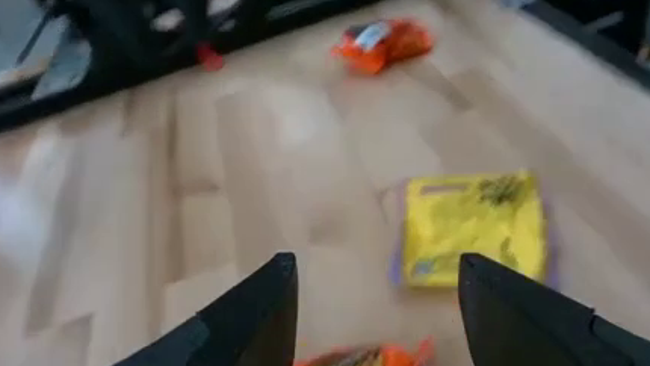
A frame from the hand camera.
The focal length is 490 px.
Which side of the photo, bottom or top, should a crop start from so that the dangling yellow packet at 473,214 disappears before the orange candy packet at 380,44? -> Bottom.
If the photo were mistakenly rotated 180 degrees and then flipped left-to-right, which side of centre would the dangling yellow packet at 473,214 be on, right or left? -> Right.
After mirroring the image top-to-bottom, is the dangling yellow packet at 473,214 on the right or left side? -> Right.
